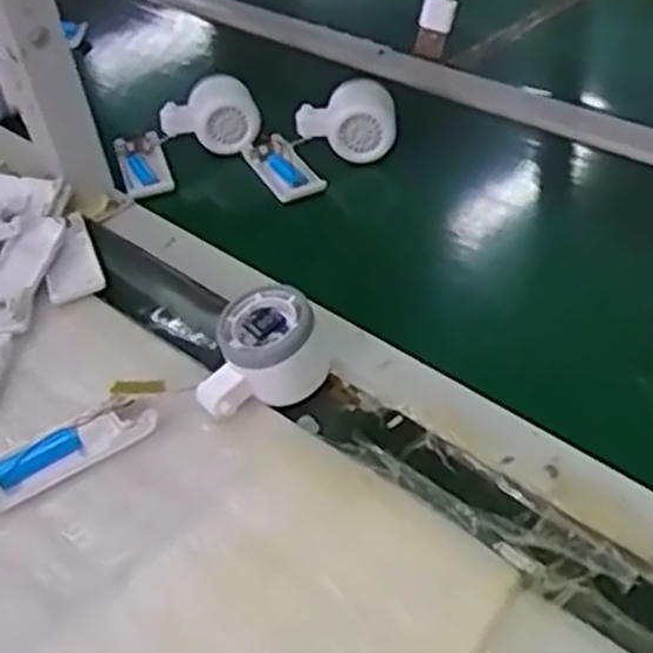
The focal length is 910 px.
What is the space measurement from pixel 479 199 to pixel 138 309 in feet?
1.111

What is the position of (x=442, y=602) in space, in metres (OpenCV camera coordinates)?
(0.056, 0.131, 0.435)

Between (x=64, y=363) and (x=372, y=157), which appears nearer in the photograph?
(x=64, y=363)

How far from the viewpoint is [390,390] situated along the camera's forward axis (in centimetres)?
56.3

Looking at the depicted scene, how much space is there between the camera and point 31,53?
69.6 cm

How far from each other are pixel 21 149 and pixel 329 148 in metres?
0.359

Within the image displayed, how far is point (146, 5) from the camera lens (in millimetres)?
1122

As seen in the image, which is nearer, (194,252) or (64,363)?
(64,363)

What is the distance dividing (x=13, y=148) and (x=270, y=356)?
560mm

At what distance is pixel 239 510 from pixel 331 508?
50mm

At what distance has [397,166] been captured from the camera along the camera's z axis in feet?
2.603

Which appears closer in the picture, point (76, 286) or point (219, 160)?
point (76, 286)

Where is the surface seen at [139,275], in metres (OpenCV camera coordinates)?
(-0.135, -0.037, 0.667)

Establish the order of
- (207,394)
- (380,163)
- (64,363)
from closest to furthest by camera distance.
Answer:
(207,394) → (64,363) → (380,163)

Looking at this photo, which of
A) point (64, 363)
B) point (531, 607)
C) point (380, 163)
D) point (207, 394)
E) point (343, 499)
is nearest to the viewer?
point (531, 607)

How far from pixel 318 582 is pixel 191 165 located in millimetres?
456

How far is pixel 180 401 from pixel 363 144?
0.314 meters

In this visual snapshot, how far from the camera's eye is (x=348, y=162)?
0.778m

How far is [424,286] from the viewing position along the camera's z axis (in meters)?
0.863

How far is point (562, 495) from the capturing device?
1.575 ft

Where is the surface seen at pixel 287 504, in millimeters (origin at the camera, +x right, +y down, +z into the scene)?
(-21, 95, 490)

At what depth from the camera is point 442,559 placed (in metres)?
0.453

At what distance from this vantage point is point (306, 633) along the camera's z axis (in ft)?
1.426
